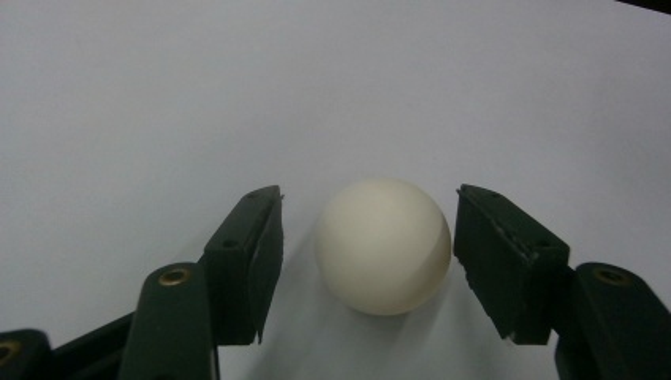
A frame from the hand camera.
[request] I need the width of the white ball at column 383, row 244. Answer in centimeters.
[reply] ~3.5 cm.
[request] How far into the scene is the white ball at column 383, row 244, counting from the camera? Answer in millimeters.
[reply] ~87 mm.
